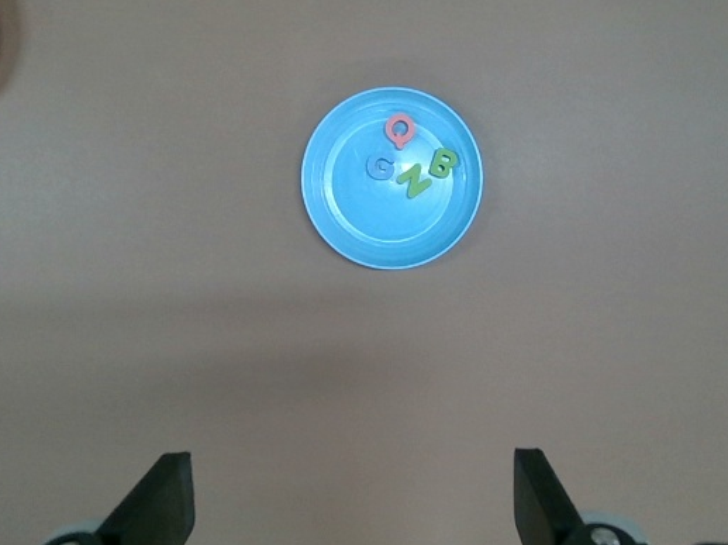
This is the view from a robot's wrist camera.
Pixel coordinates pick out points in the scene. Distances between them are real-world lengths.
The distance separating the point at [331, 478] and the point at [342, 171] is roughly 364mm.
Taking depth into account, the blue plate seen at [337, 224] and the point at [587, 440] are 388mm apart.
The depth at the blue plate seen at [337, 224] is 613mm.
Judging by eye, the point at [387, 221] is 614mm from the camera.
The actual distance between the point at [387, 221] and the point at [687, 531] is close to 517mm.
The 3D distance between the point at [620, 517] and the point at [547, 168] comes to 425mm.
